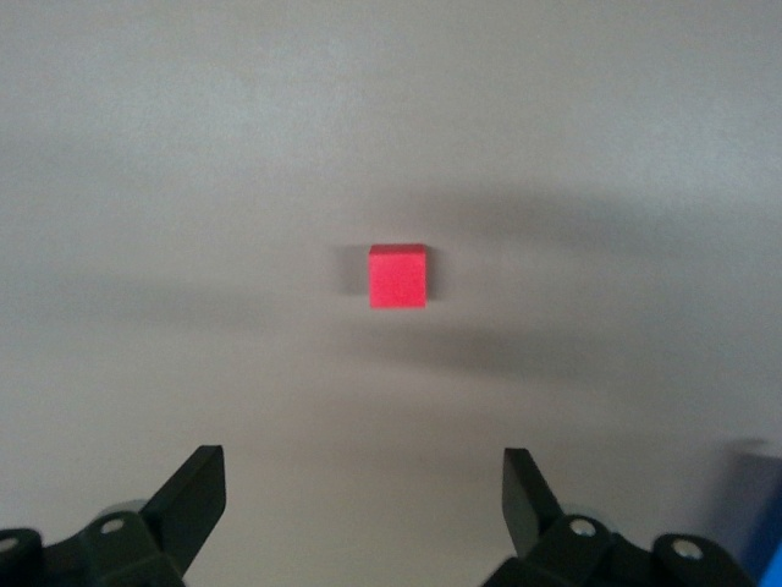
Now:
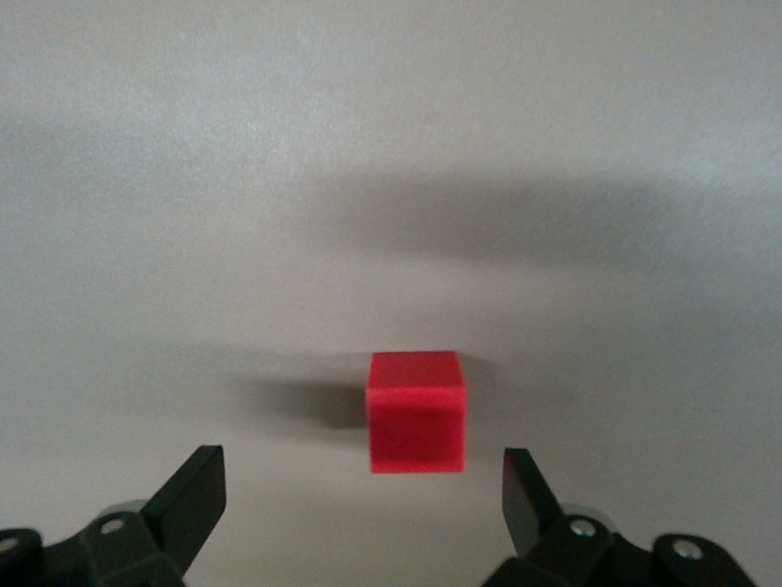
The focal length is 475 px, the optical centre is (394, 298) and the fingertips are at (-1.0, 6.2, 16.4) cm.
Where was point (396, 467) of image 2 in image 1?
[385, 304]
